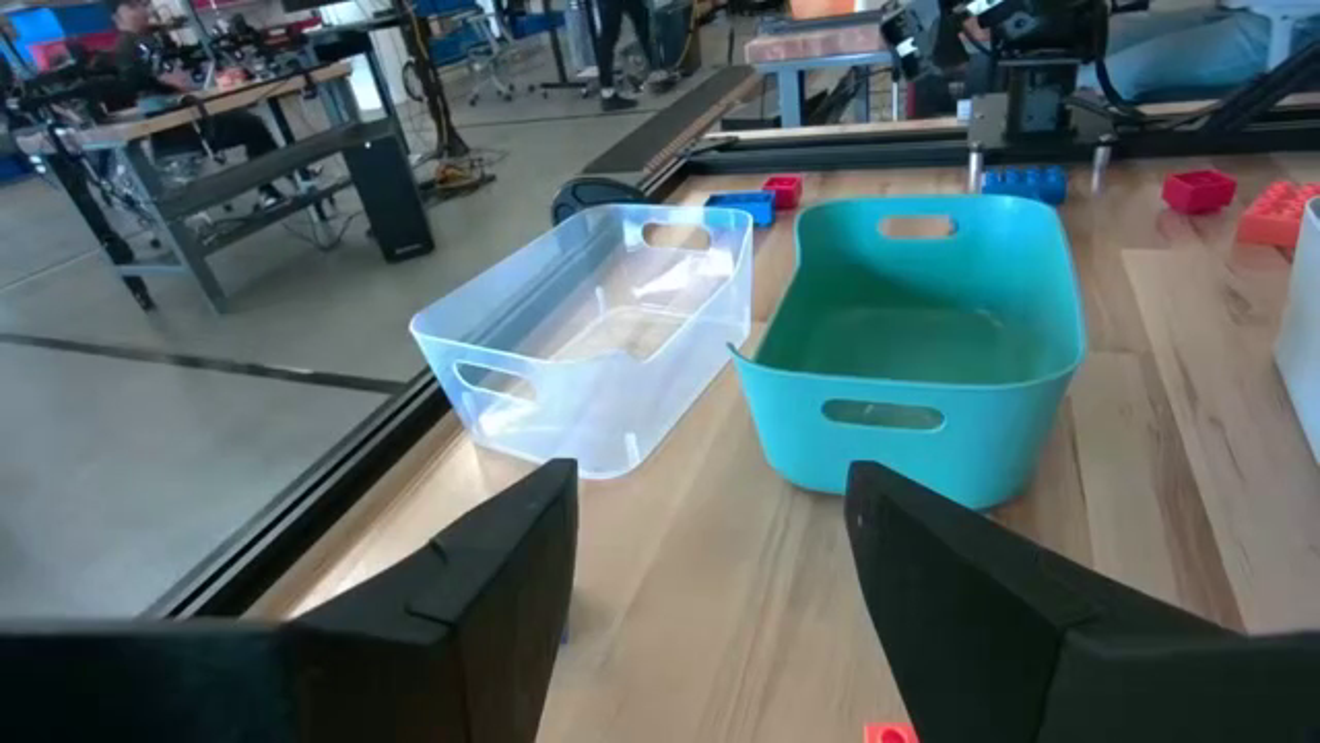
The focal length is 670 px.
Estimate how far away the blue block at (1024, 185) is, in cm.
54.1
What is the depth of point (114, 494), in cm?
192.6
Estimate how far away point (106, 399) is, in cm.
244.4
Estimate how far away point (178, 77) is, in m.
3.197
